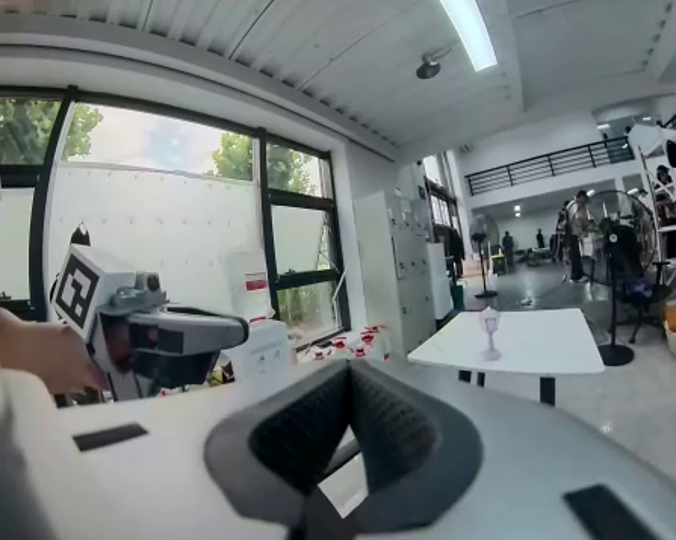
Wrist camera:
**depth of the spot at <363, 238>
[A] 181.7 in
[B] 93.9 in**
[B] 93.9 in

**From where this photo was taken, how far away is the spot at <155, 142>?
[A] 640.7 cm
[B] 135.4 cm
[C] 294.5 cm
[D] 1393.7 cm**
[B] 135.4 cm

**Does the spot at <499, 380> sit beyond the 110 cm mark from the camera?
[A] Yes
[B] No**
[A] Yes

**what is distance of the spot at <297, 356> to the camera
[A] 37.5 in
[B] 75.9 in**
[B] 75.9 in

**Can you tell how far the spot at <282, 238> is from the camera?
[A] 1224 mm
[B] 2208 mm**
[B] 2208 mm

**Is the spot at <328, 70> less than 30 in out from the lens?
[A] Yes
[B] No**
[B] No

